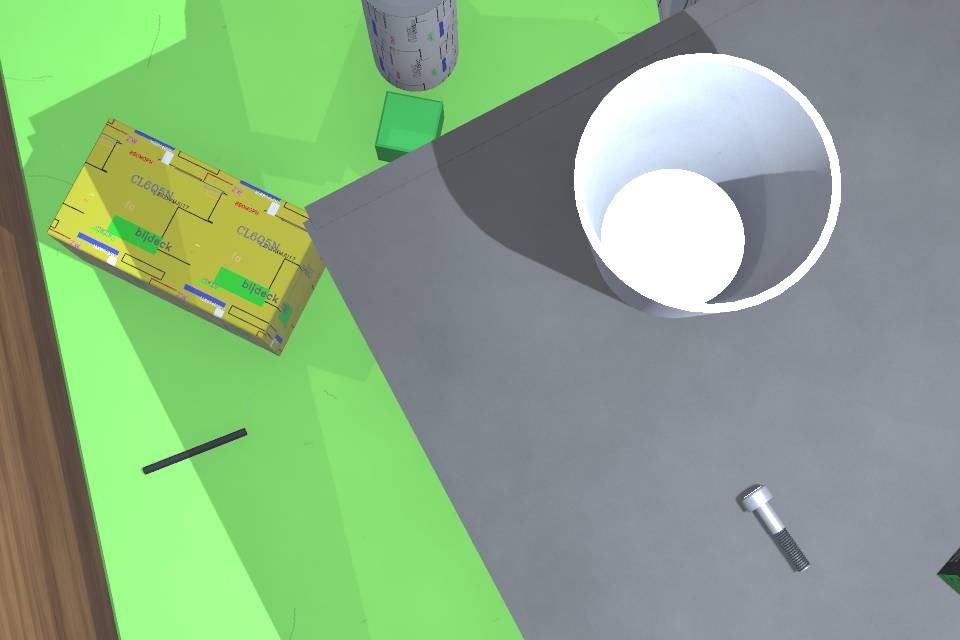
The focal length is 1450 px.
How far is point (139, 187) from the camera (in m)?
0.814
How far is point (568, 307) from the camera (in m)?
0.582
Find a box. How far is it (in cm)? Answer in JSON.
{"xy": [191, 236], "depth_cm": 81.0}
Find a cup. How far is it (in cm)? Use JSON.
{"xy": [705, 186], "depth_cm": 58.6}
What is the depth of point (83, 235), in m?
0.810
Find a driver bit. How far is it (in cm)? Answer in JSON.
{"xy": [194, 451], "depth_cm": 86.2}
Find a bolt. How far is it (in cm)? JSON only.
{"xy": [775, 525], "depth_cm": 55.9}
